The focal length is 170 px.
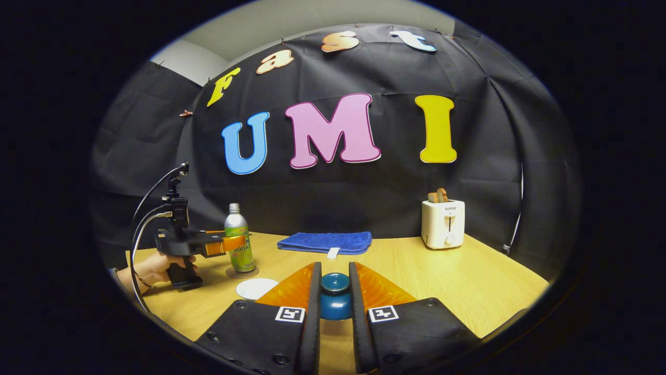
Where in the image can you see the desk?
(468, 282)

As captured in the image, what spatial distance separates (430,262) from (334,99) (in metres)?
0.748

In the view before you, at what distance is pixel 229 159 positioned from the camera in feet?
2.658

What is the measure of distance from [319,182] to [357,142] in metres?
0.238

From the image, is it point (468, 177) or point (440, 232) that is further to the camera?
point (468, 177)

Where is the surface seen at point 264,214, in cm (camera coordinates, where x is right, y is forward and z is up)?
(-35.7, 79.7, -13.1)

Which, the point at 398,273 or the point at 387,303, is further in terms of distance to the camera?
the point at 398,273

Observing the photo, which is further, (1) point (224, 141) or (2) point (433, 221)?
(1) point (224, 141)

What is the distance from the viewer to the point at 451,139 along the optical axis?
47.1 centimetres

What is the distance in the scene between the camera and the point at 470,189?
474mm

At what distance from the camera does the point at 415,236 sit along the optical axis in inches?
24.27

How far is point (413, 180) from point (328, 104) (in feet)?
1.620

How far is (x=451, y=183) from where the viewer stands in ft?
1.696

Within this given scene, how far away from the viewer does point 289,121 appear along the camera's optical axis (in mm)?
688

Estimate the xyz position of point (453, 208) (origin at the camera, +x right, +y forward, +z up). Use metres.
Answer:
(0.326, 0.376, -0.051)

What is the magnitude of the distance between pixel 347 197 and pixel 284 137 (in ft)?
1.365

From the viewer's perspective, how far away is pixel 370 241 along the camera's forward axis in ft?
1.952

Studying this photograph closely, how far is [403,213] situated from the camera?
617 millimetres
